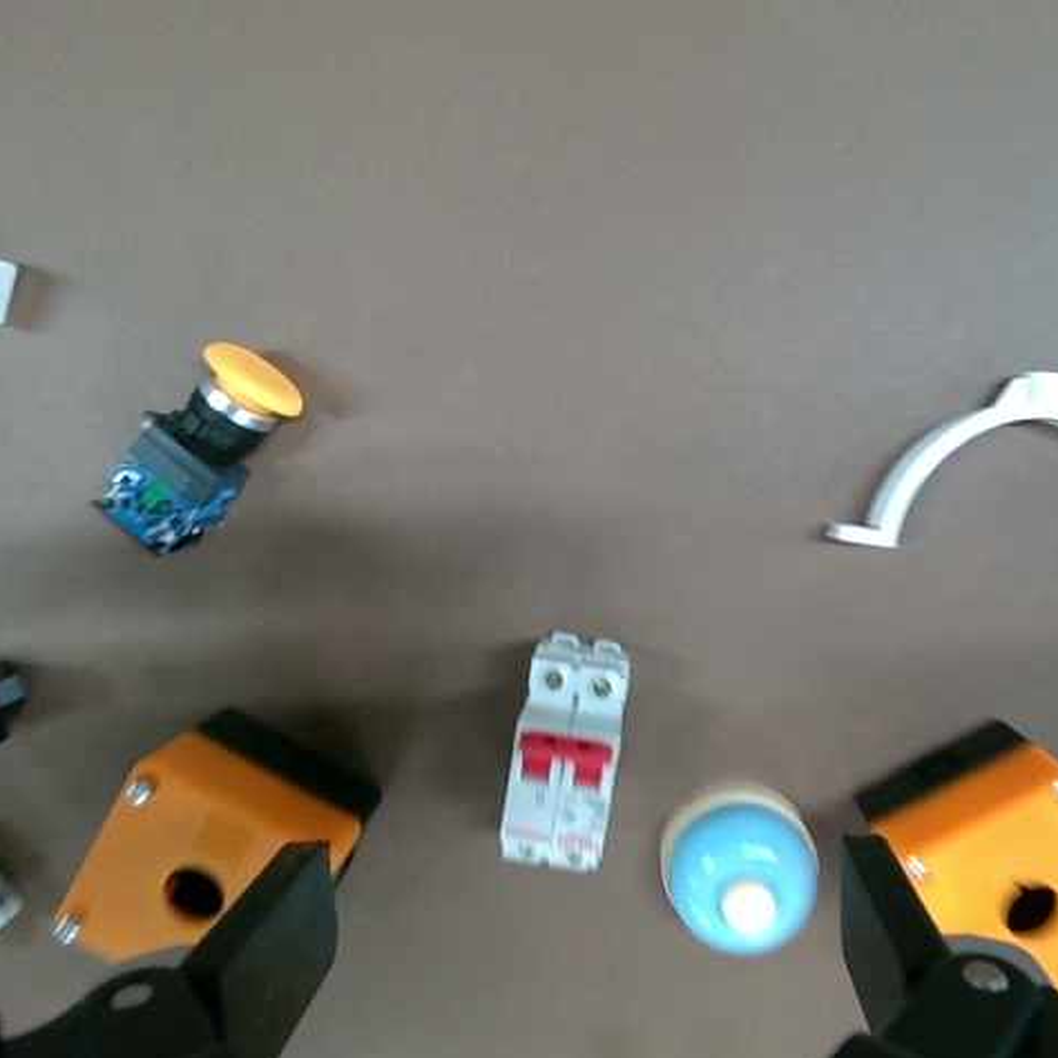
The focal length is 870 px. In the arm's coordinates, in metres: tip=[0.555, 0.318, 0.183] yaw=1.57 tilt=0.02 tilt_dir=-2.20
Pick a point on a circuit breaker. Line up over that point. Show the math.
Circuit breaker: pixel (570, 753)
Spot straight below the gripper: (620, 644)
Error right in the picture: about -0.015 m
Error up in the picture: about -0.023 m
Picture right, in the arm's axes = (cos(yaw), sin(yaw)) = (cos(1.57), sin(1.57)) = (0.001, 1.000)
Picture up, in the arm's axes = (-sin(yaw), cos(yaw)) = (-1.000, 0.001)
Move = error right * picture right + error up * picture up = -0.015 * (0.001, 1.000) + (-0.023) * (-1.000, 0.001) = (0.023, -0.015) m
Target = tip + move = (0.555, 0.318) + (0.023, -0.015) = (0.578, 0.303) m
Distance to move = sqrt(0.023^2 + (-0.015)^2) = 0.027 m
Lined up before moving (within 0.02 m)? 0.027 >= 0.02, so no
